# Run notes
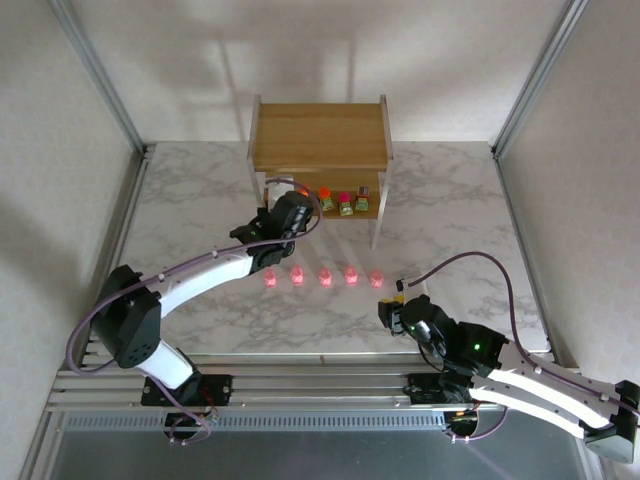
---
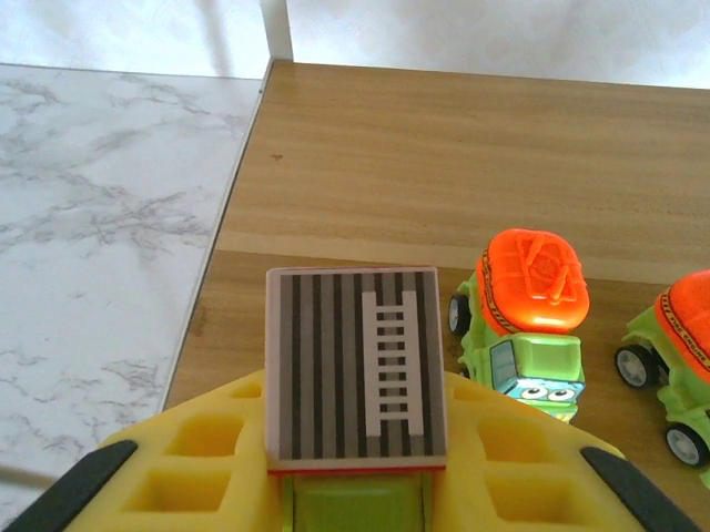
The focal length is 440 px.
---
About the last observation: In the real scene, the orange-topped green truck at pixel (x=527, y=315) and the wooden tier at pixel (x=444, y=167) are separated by 4 inches, point to point.
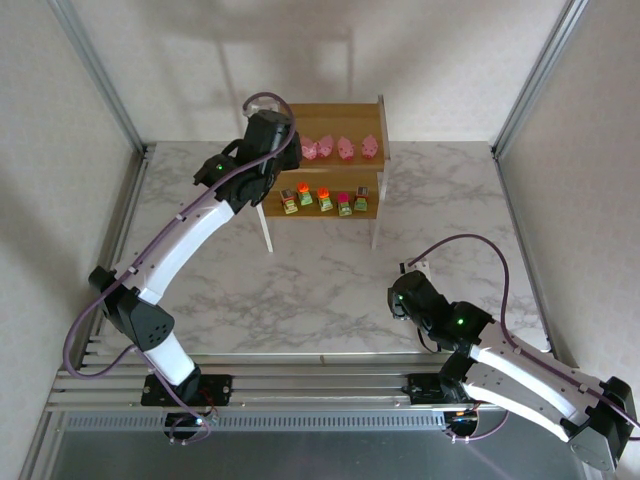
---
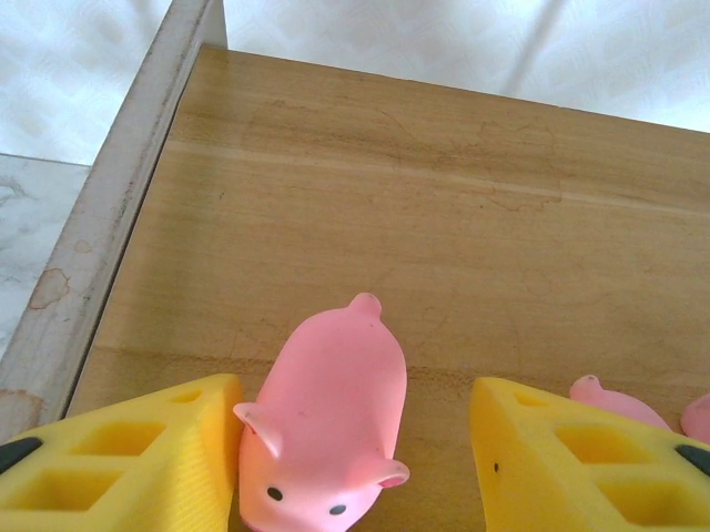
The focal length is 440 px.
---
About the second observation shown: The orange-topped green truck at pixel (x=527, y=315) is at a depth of 4 inches.
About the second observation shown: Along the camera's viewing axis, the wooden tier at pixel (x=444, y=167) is 7 inches out.
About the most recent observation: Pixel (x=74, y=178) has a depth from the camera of 21 inches.
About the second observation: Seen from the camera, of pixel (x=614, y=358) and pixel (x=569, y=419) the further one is pixel (x=614, y=358).
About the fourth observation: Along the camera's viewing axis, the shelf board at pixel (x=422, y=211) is 6 inches out.
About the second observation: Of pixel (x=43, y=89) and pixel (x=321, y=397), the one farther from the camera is pixel (x=43, y=89).
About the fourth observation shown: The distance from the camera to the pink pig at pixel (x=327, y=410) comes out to 3 inches.
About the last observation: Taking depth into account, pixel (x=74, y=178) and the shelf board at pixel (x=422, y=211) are 21 inches apart.
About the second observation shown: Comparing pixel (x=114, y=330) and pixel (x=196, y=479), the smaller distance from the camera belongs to pixel (x=196, y=479).
